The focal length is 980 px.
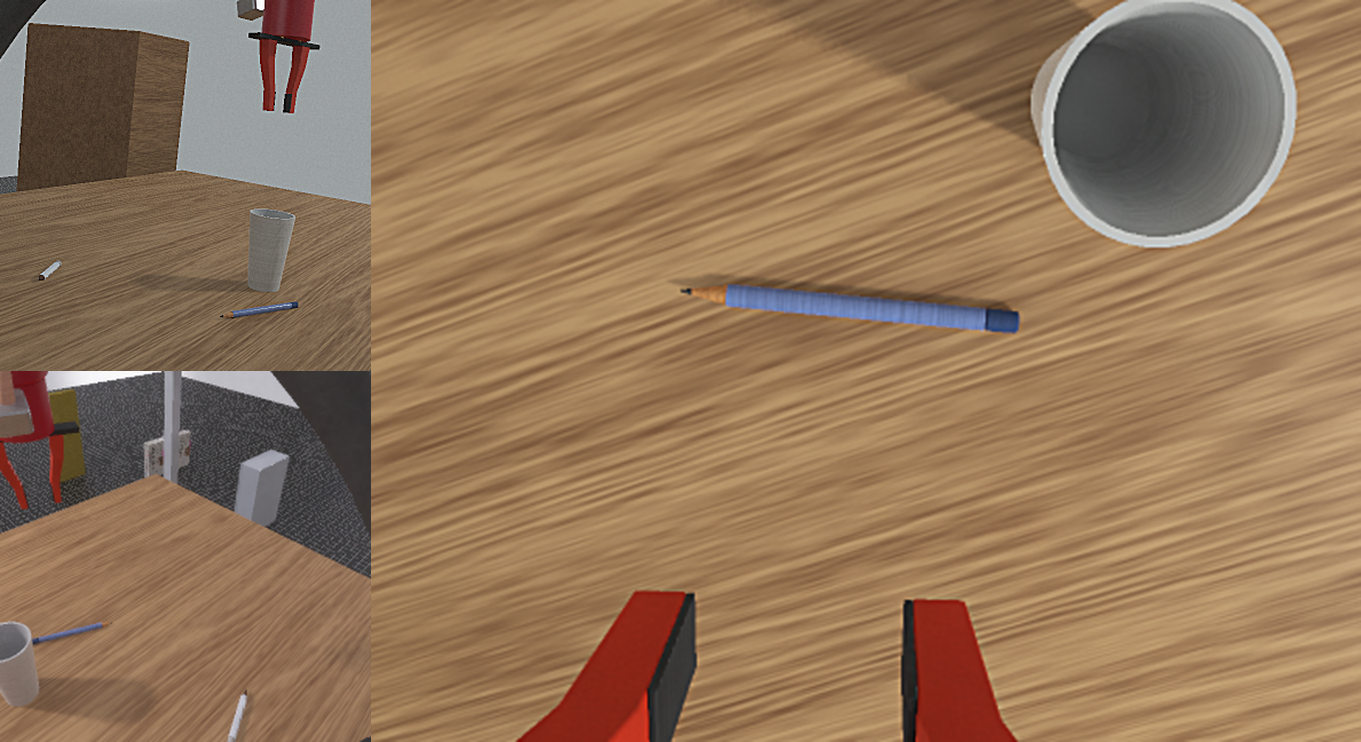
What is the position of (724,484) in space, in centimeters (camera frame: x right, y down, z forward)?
(-6.2, 4.9, 43.1)

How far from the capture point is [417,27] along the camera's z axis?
376 millimetres

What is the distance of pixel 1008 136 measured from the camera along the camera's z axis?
0.379m

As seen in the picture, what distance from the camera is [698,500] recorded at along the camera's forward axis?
1.423 ft

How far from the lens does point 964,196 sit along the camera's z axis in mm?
387

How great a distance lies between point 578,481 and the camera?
1.422 feet

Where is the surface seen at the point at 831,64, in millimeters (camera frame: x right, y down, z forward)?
(-13, -116, 374)

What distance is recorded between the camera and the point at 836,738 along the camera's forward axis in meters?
0.471

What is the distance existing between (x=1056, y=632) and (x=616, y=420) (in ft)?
0.717

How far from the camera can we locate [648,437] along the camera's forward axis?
1.396ft

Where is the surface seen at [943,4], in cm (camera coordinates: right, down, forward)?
(2.9, -13.6, 36.5)

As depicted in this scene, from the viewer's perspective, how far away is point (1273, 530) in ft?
1.400

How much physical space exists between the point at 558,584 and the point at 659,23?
9.85 inches

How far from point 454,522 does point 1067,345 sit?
0.924 feet

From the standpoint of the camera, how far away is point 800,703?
0.465 metres

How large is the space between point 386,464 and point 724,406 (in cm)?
15.4

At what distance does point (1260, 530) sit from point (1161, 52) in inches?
8.40
